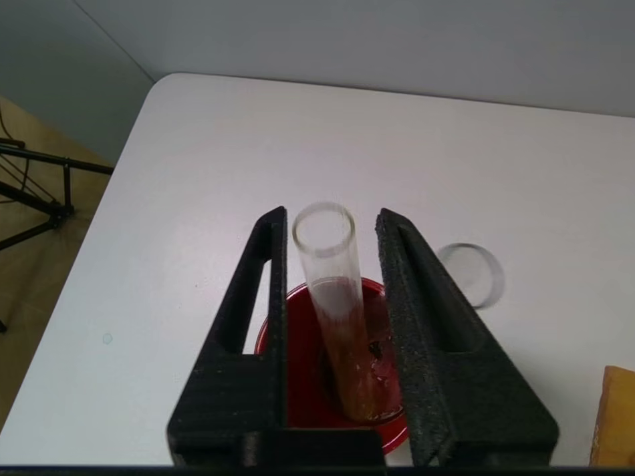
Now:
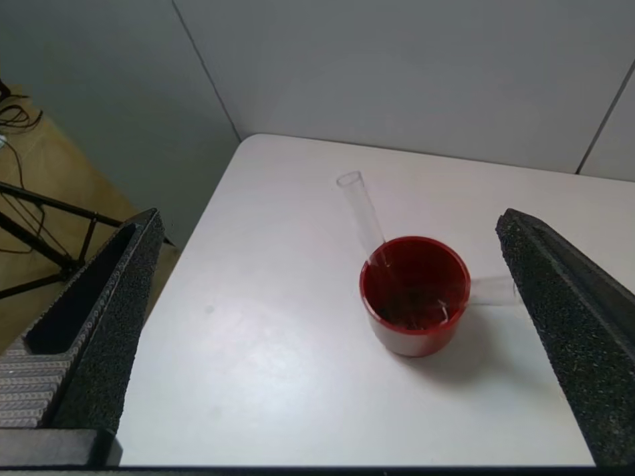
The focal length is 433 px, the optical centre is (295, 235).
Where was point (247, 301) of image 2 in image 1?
[154, 327]
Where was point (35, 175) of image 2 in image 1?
[14, 113]
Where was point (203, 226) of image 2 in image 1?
[103, 217]
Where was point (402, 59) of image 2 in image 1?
out of view
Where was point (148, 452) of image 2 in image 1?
out of view
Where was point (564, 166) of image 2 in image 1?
[620, 108]
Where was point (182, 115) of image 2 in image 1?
[75, 54]
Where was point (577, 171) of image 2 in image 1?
out of view
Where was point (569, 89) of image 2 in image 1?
out of view
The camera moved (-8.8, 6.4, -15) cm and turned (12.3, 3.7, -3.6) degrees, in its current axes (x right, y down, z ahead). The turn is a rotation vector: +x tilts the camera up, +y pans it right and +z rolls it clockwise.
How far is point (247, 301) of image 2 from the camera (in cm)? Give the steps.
Match in image 1: (154, 327)
Lens distortion: small
Corrected for the turn = (154, 327) rotated by (-12.3, -3.7, 3.6) degrees = (102, 423)
Shift in x = 102 - 247 = -145 px
Pixels from centre = 102 - 295 = -193 px
Depth = (focal length * move right - pixels from centre * move ahead) / shift = (433 * (-8.8) - (-193) * (-15)) / (-145) = (-3810.4 - 2895) / (-145) = -6705.4 / (-145) = 46.2 cm
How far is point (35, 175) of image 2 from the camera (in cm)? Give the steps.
Match in image 1: (14, 113)
Lens distortion: small
Corrected for the turn = (14, 113) rotated by (-12.3, -3.7, 3.6) degrees = (-9, 188)
Shift in x = -9 - 35 = -44 px
Pixels from centre = -9 - 295 = -304 px
Depth = (focal length * move right - pixels from centre * move ahead) / shift = (433 * (-8.8) - (-304) * (-15)) / (-44) = (-3810.4 - 4560) / (-44) = -8370.4 / (-44) = 190.2 cm
